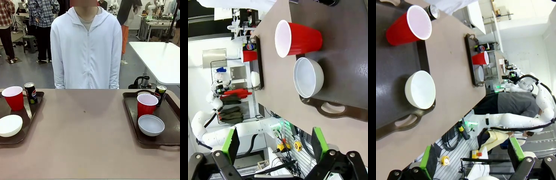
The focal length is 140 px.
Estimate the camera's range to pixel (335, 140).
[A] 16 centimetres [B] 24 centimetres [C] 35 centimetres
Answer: C
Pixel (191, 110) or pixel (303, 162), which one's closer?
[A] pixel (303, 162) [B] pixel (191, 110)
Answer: A
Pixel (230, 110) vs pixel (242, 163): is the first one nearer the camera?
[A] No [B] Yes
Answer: B
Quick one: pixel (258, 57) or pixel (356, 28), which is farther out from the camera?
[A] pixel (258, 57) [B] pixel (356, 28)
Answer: A
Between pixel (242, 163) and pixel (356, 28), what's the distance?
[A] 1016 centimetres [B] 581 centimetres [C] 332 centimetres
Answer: B
